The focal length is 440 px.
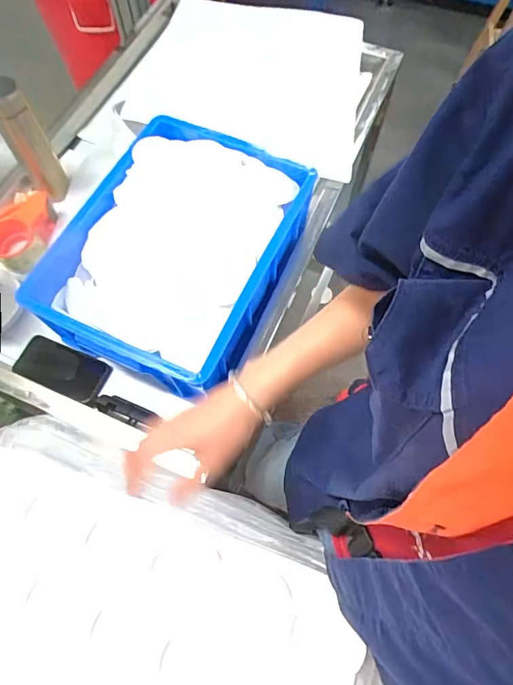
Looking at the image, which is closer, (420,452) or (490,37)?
(420,452)

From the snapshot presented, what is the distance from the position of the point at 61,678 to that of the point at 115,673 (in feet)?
0.196

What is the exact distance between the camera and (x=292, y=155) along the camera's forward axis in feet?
5.105

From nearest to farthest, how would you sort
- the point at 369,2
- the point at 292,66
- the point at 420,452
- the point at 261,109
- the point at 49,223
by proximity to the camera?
the point at 420,452 → the point at 49,223 → the point at 292,66 → the point at 261,109 → the point at 369,2

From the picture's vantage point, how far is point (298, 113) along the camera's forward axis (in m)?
1.399

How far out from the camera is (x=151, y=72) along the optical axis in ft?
3.951

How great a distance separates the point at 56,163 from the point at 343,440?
0.741m

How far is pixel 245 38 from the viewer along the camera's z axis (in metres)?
1.121

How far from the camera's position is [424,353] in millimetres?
221

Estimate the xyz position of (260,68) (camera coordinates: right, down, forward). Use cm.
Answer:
(1.2, -75.9, 122.9)

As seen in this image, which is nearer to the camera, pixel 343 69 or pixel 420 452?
pixel 420 452

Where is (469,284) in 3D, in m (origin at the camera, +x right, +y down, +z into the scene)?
(0.113, -0.031, 0.235)

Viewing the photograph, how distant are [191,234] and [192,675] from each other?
59.4 centimetres

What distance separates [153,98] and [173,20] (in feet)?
0.838

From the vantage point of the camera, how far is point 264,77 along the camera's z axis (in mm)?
1259

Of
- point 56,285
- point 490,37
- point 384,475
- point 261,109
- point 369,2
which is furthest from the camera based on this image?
point 369,2

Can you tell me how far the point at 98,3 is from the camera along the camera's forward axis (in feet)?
4.446

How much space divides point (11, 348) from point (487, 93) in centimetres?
78.2

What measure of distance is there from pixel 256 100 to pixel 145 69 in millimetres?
335

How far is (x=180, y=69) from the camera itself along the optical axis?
1225mm

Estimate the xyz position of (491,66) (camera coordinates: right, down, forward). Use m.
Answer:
(0.102, -0.119, 0.191)

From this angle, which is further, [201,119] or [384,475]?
[201,119]

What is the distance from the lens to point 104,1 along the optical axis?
134.5cm
